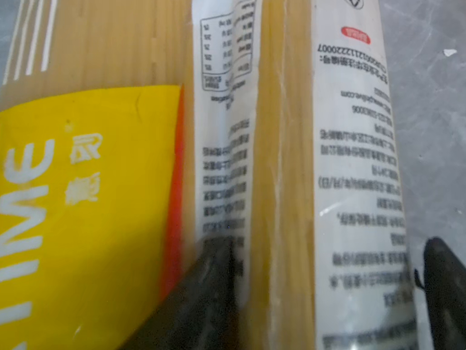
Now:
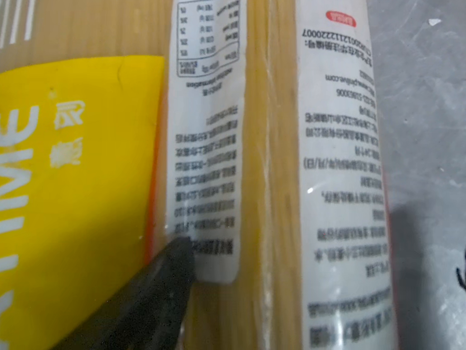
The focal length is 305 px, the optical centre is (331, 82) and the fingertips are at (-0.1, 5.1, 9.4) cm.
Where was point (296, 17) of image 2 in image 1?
[312, 32]
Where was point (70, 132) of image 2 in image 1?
[86, 167]
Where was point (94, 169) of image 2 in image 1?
[112, 205]
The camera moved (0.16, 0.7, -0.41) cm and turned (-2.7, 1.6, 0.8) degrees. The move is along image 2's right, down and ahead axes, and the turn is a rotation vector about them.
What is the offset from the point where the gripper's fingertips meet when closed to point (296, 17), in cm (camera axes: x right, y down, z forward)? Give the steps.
In image 1: (312, 32)
Lens distortion: small, but non-square pixels can throw off triangulation
Estimated depth ≈ 10.9 cm
Right of the camera = (x − centre x) × depth ÷ focal length = (296 − 331) × 10.9 ÷ 305 = -1.3 cm
Down from the camera = (y − centre y) × depth ÷ focal length = (17 − 82) × 10.9 ÷ 305 = -2.3 cm
From the fingertips = (right, down, depth) − fingertips = (-1.3, -2.3, 10.9) − (-0.1, 5.1, 9.4) = (-1.2, -7.4, 1.5) cm
Between the fingers? no
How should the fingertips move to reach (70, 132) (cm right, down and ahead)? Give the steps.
In image 1: (86, 167)
Lens distortion: small
Corrected for the turn = (86, 167) rotated by (2.7, -1.6, -0.8) degrees = (76, 157)
Shift in y = 157 − 132 = 25 px
Pixels from centre = 157 − 82 = 75 px
Depth = (focal length × move down − pixels from centre × move ahead) ÷ shift = (305 × 0.7 − 75 × (-0.41)) ÷ 25 = (213.5 − (-30.75)) ÷ 25 = 244.25 ÷ 25 = 9.8 cm
Right of the camera = (x − centre x) × depth ÷ focal length = (70 − 331) × 9.8 ÷ 305 = -8.4 cm
Down from the camera = (y − centre y) × depth ÷ focal length = (132 − 82) × 9.8 ÷ 305 = 1.6 cm
From the fingertips = (right, down, depth) − fingertips = (-8.4, 1.6, 9.8) − (-0.1, 5.1, 9.4) = (-8.3, -3.5, 0.4) cm
Between the fingers? no
